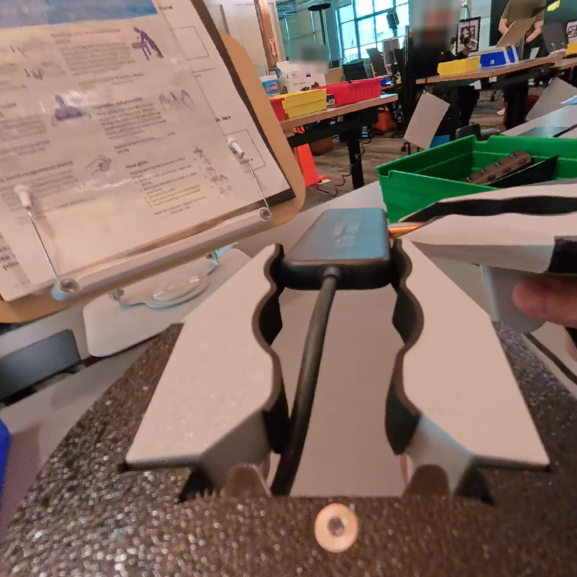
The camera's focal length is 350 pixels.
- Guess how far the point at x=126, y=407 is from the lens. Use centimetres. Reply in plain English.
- From the viewpoint of this photo, the point at x=126, y=407 is 7.7 centimetres away.
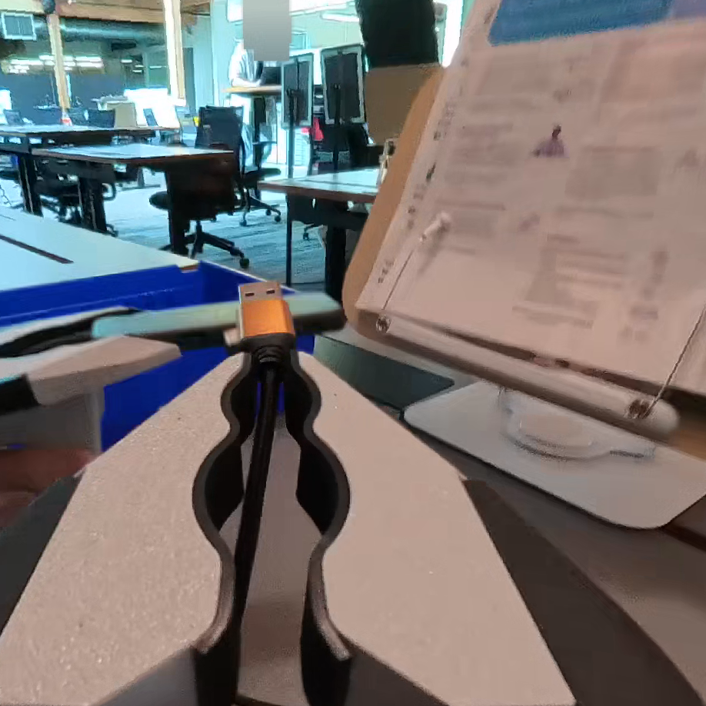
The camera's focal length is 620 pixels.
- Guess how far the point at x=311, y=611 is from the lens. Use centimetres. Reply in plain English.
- From the viewpoint of this photo, the point at x=311, y=611 is 7.2 centimetres away.
